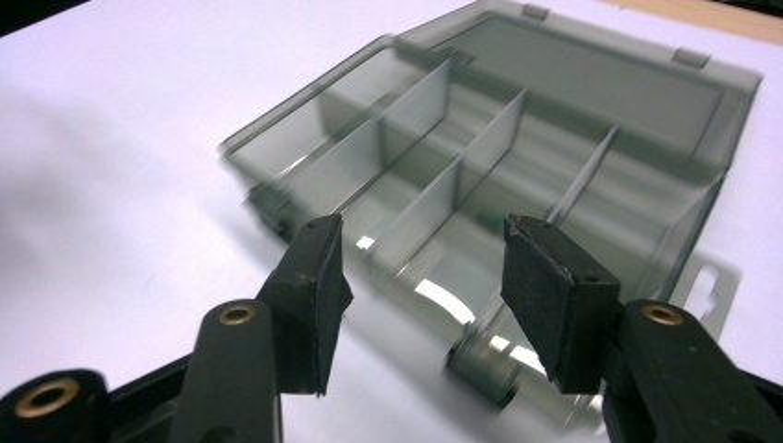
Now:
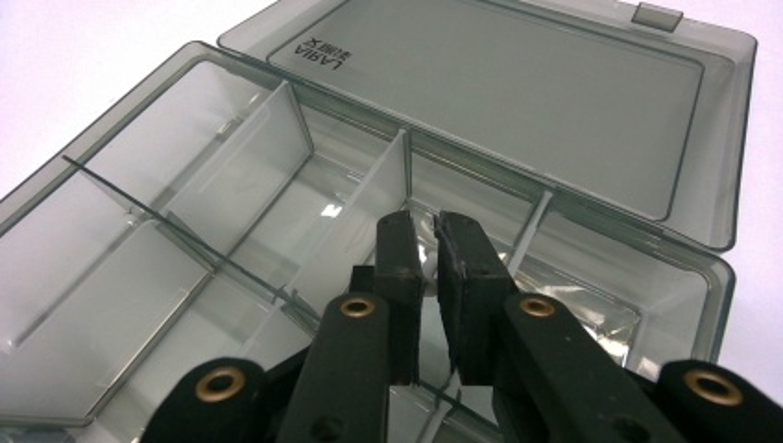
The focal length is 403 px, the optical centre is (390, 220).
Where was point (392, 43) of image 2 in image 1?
[499, 58]
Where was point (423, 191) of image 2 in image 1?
[523, 142]
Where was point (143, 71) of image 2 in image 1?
[320, 59]
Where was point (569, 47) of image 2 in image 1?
[625, 72]
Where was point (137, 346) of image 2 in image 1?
[335, 205]
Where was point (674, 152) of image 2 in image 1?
[696, 140]
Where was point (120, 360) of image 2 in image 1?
[327, 210]
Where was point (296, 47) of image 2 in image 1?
[439, 50]
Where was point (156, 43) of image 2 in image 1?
[328, 43]
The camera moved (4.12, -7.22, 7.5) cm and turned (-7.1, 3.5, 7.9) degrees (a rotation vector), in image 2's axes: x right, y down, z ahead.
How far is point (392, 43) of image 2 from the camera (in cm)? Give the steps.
Same point in image 1: (499, 58)
Lens distortion: small
Without the rotation = (499, 58) rotated by (7.1, -3.5, -7.9) degrees = (451, -13)
Disparity in x = 451 − 392 = 59 px
Pixels from centre = 451 − 390 = 61 px
Depth = (focal length × move right − pixels from centre × move ahead) ÷ disparity = (403 × 4.12 − 61 × 7.5) ÷ 59 = (1660.36 − 457.5) ÷ 59 = 1202.86 ÷ 59 = 20.4 cm
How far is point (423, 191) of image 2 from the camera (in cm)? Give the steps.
Same point in image 1: (523, 142)
Lens distortion: small
Without the rotation = (523, 142) rotated by (7.1, -3.5, -7.9) degrees = (485, 74)
Disparity in y = 74 − 191 = -117 px
Pixels from centre = 74 − 220 = -146 px
Depth = (focal length × move down − pixels from centre × move ahead) ÷ disparity = (403 × (-7.22) − (-146) × 7.5) ÷ (-117) = (-2909.66 − (-1095)) ÷ (-117) = -1814.66 ÷ (-117) = 15.5 cm
